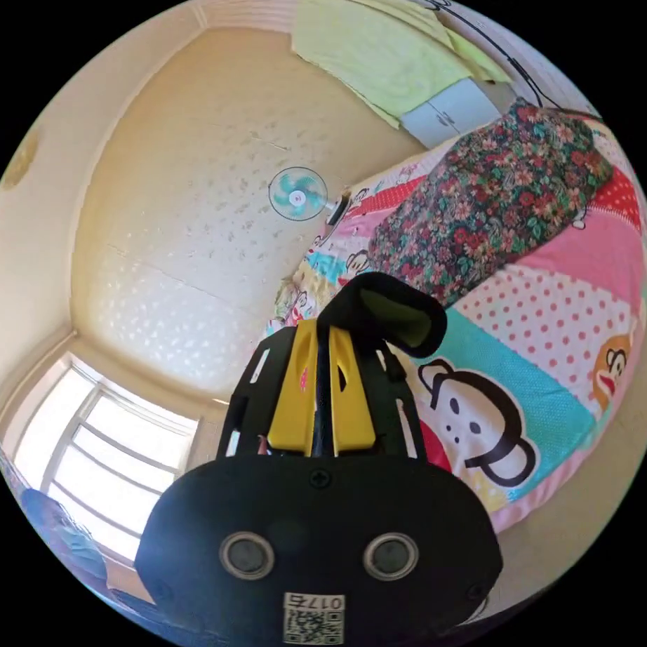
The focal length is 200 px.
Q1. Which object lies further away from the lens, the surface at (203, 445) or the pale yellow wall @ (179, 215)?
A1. The surface at (203, 445).

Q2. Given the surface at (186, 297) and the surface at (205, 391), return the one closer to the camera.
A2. The surface at (186, 297).

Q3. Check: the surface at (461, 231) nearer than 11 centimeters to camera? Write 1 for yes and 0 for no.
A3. 0

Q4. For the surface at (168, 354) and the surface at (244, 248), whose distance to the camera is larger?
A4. The surface at (168, 354).

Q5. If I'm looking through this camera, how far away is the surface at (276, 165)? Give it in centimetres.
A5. 105 centimeters.

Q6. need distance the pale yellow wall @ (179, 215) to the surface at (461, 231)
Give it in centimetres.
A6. 165 centimeters.

